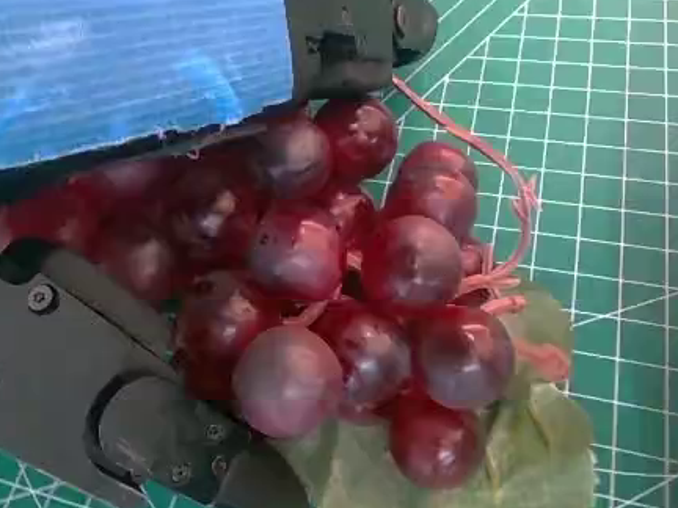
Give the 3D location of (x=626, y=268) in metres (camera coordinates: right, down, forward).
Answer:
(0.065, 0.003, 0.145)

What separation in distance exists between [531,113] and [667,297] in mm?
61

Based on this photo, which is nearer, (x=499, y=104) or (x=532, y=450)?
(x=532, y=450)

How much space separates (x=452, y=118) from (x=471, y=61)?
0.023 meters

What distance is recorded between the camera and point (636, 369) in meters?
0.133

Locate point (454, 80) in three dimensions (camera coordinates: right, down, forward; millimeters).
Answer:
(33, -51, 182)

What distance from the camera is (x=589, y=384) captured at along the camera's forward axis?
13.2 centimetres

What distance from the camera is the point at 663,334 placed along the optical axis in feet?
0.446

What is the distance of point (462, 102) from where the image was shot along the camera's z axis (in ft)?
0.582

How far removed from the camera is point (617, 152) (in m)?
0.163

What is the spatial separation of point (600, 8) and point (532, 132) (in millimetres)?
56

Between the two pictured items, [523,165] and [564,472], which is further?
[523,165]

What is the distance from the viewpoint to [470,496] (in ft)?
0.355

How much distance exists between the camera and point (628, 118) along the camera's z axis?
6.63 inches

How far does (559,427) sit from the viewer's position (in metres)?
0.110

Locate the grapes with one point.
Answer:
(357, 297)

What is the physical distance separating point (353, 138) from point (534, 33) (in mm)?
103
